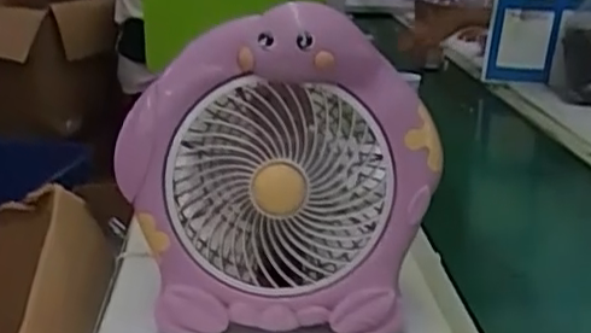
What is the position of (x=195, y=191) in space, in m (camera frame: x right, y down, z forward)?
(-0.095, 0.024, 0.724)

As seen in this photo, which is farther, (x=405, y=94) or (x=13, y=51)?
(x=13, y=51)

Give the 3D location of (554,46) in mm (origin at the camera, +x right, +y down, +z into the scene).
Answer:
(527, -244, 1574)

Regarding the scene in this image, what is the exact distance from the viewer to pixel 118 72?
8.858 feet

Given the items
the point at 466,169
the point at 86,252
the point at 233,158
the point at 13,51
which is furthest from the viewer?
the point at 13,51

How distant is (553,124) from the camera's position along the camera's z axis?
1282 millimetres

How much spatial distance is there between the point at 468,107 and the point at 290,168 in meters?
0.916

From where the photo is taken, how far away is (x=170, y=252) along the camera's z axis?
0.651m

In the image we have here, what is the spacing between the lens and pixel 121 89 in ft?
9.088

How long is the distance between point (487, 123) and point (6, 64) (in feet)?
5.923

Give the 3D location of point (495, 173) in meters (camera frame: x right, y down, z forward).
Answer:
(0.403, 0.014, 1.553)

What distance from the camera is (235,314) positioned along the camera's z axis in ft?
2.134

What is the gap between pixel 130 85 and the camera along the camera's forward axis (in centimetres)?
270.4

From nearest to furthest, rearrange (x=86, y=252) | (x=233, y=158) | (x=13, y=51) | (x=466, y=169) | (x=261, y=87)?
(x=261, y=87), (x=233, y=158), (x=86, y=252), (x=466, y=169), (x=13, y=51)

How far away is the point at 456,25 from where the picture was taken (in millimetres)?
1974

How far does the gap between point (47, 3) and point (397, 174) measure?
7.177 ft

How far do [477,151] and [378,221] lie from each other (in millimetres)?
937

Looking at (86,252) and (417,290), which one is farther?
(86,252)

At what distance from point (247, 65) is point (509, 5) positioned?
103.2 cm

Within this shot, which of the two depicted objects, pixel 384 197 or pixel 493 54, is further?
pixel 493 54

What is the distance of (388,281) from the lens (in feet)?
2.119

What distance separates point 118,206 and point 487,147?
1.032m

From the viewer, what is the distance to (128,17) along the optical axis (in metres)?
2.732
